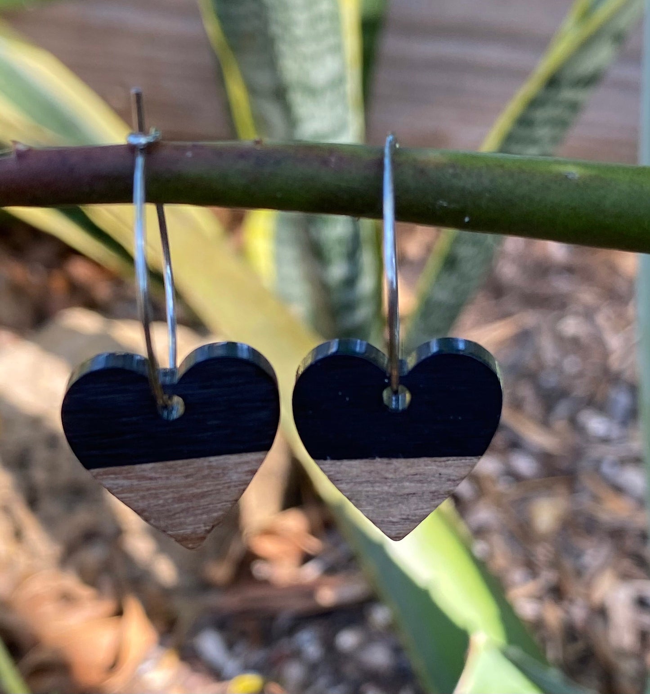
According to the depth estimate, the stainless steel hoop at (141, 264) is 8 centimeters from the camera.
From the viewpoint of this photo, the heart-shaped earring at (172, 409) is 8 centimeters away.
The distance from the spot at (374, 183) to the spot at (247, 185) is 1 centimeter.
